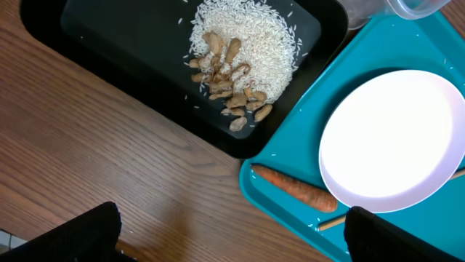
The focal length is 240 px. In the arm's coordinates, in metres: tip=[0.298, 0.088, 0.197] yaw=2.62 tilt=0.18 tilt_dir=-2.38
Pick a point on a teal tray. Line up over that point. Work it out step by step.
Teal tray: pixel (397, 44)
Going straight down, the gripper lands at: (224, 113)
Gap right in the picture ≈ 0.201 m
Gap up in the picture ≈ 0.082 m
Picture right, in the arm's axes = (cos(yaw), sin(yaw)) = (cos(2.62), sin(2.62)) = (-0.867, 0.498)
Picture up, in the arm's axes = (-sin(yaw), cos(yaw)) = (-0.498, -0.867)
Move = gap right × picture right + gap up × picture up = 0.201 × (-0.867, 0.498) + 0.082 × (-0.498, -0.867) = (-0.215, 0.029) m
Goal = tip + move = (0.298, 0.088) + (-0.215, 0.029) = (0.083, 0.117) m
Length of the move = √((-0.215)² + 0.029²) = 0.217 m
Already lined up (within 0.02 m)? 0.217 ≥ 0.02, so no
